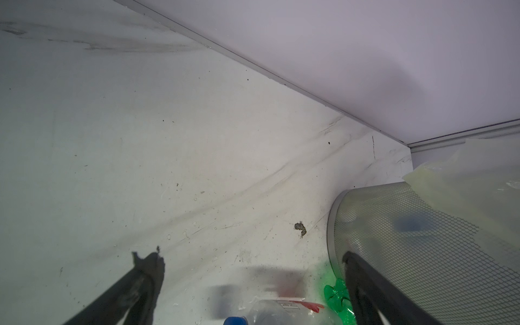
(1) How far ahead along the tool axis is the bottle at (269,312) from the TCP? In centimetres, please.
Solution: approx. 8.4 centimeters
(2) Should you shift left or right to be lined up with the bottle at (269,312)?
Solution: right
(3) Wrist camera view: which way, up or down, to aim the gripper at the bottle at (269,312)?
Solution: down
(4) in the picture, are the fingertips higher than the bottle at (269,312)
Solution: yes
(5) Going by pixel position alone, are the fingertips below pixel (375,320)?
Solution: no
